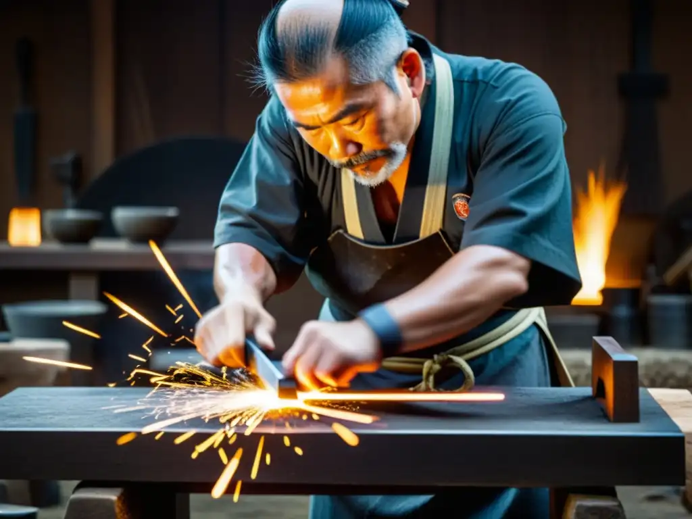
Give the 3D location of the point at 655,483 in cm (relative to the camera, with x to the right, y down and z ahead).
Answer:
(59, 43, 199)

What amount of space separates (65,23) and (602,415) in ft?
15.8

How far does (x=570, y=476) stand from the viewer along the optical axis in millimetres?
2004

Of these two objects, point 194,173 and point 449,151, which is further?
point 194,173

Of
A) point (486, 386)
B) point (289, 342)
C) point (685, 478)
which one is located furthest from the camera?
point (289, 342)

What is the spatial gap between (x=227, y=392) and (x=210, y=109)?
3.93m

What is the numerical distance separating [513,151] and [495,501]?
801 millimetres

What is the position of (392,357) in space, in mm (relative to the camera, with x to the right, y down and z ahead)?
(121, 257, 2721)

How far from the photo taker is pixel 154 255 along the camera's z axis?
5035 mm

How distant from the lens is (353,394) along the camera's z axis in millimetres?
2354

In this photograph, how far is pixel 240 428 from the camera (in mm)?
2068

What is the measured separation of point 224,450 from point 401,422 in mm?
359

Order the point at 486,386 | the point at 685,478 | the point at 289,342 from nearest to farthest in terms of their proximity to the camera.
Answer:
the point at 685,478
the point at 486,386
the point at 289,342

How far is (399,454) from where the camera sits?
2.02 metres

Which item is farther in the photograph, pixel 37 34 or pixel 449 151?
pixel 37 34

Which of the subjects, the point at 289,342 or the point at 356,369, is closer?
the point at 356,369

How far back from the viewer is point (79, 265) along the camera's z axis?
202 inches

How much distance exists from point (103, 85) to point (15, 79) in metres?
0.56

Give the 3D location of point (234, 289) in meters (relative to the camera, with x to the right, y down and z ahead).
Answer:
(-0.27, 0.07, 2.53)

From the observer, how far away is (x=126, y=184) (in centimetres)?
589

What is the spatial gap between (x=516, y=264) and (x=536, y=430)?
0.42m

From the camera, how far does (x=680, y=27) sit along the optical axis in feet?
19.3

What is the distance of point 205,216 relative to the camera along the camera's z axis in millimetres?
5918
